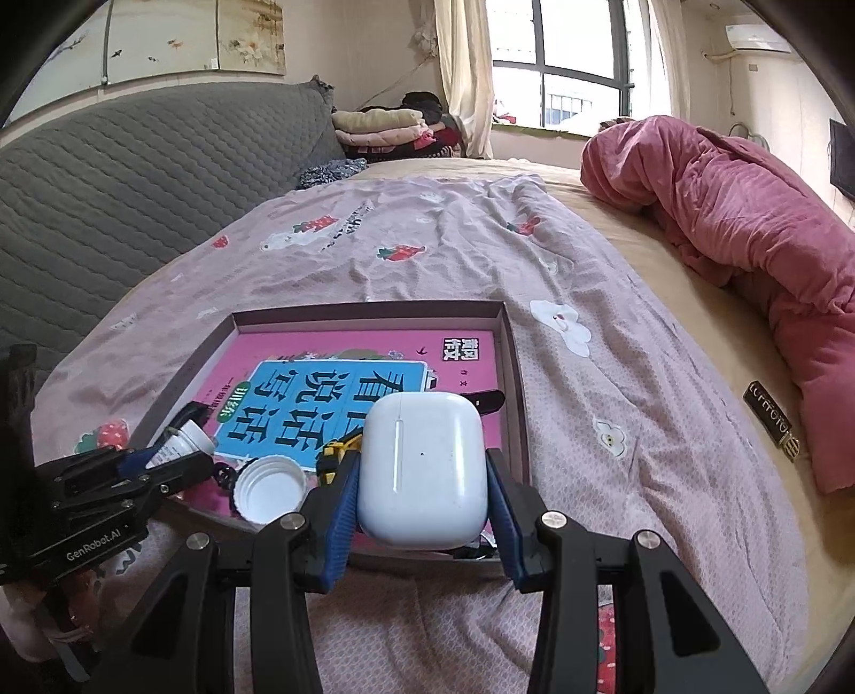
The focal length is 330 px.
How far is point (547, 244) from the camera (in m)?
0.46
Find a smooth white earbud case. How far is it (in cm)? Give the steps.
Position in the image: (422, 465)
Edges: (359, 468), (486, 472)
Size in the image = √((486 − 359)² + (472 − 468)²) = 127 px
Physical size ≈ 4.2 cm
Depth = focal length × physical size ÷ size in the image = 330 × 4.2 ÷ 127 = 10.9 cm
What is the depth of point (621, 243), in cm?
52.7
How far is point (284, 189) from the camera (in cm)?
108.5
